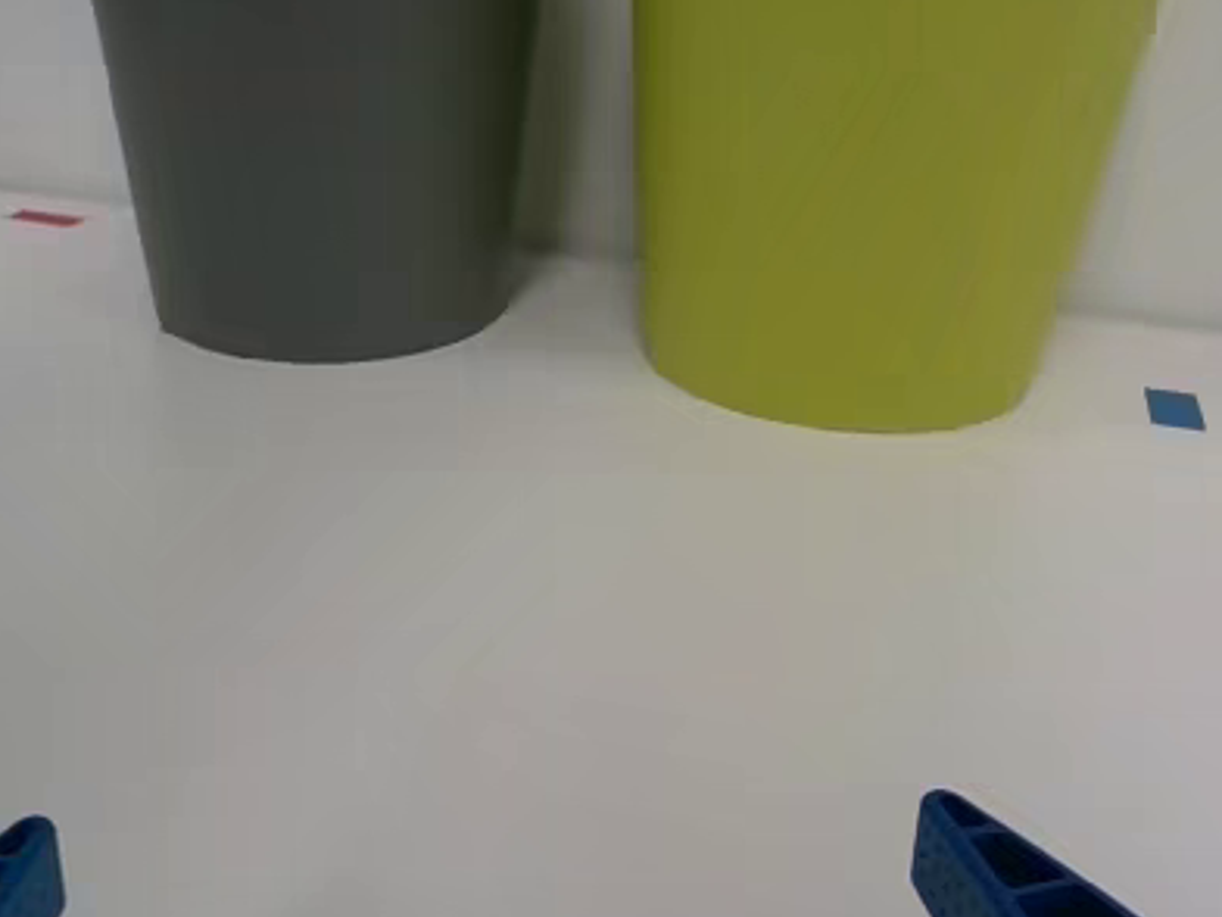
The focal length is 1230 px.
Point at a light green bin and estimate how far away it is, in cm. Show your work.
Pixel: (893, 23)
Edge pixels: (637, 59), (1136, 59)
Size in pixels = 1136 − 637 = 499 px
Real size ≈ 16.7 cm
Depth = focal length × real size ÷ size in pixels = 1230 × 16.7 ÷ 499 = 41.2 cm
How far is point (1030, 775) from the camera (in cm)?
28.0
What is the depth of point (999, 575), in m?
0.358
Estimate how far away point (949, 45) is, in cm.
37.5
